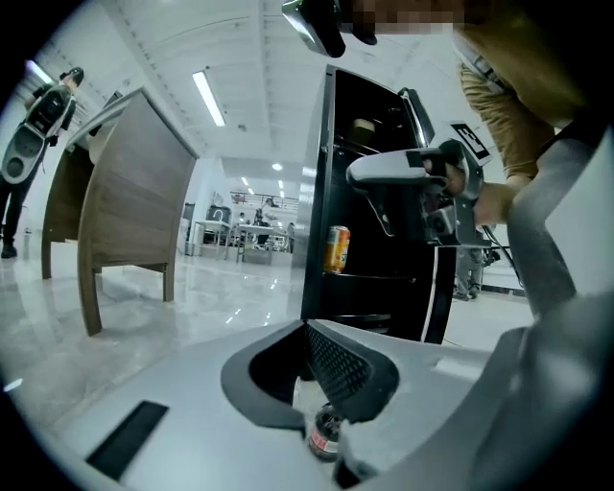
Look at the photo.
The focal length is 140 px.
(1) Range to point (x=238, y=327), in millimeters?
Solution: 468mm.
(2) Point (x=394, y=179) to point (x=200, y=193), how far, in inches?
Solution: 157in.
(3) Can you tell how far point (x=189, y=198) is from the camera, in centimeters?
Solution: 315cm.
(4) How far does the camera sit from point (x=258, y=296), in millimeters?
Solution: 867mm.
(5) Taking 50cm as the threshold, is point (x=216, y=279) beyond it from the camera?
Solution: Yes.
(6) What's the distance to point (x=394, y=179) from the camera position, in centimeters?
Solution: 12cm.
